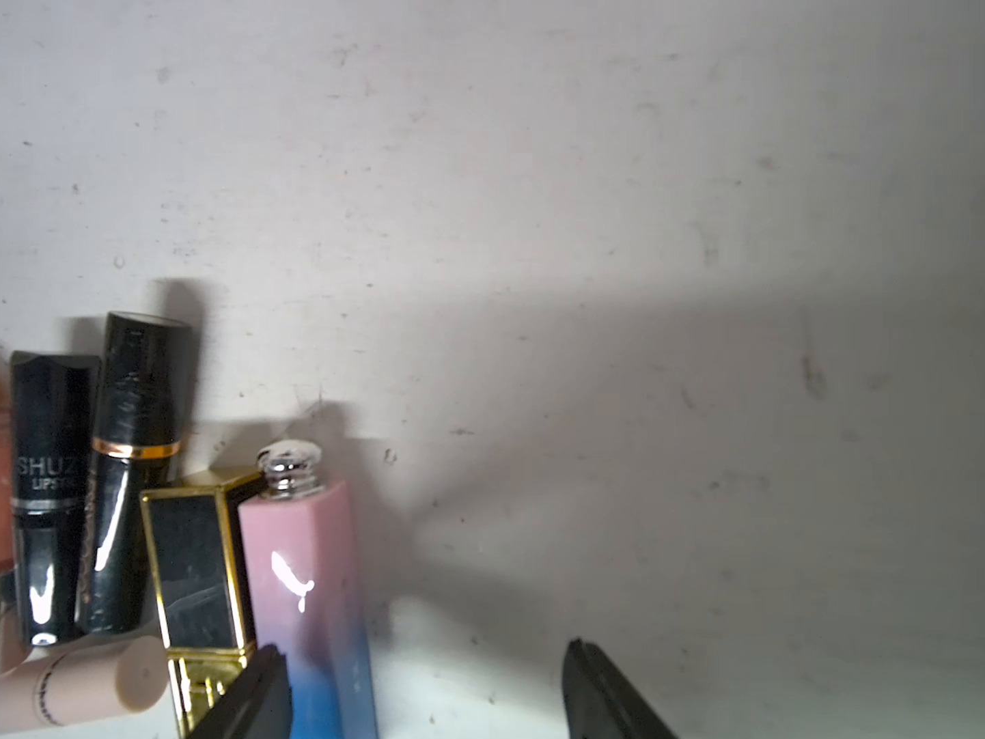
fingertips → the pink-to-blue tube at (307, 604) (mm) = 30
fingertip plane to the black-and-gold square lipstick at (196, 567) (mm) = 18
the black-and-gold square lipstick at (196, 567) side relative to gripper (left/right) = left
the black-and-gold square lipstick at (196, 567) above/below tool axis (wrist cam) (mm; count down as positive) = -8
